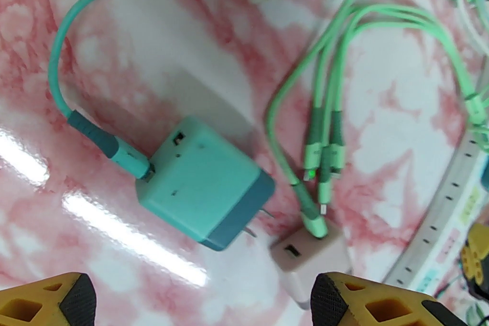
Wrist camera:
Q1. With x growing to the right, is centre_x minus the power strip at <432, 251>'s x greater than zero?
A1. no

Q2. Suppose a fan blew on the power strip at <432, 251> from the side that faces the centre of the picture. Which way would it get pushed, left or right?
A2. right

